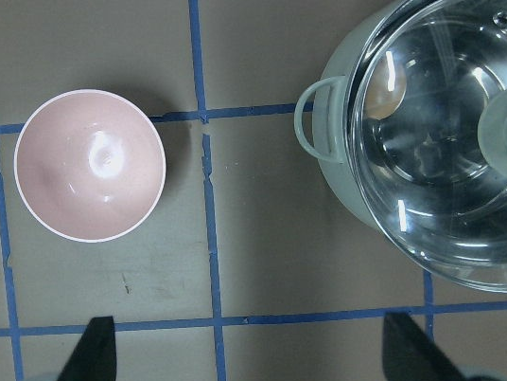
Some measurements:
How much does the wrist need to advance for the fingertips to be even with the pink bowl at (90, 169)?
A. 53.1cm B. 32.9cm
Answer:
B
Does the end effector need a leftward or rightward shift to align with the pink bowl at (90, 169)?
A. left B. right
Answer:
A
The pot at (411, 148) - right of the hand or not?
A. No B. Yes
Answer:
B
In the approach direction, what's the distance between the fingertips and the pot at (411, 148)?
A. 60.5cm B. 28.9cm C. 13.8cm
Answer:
B
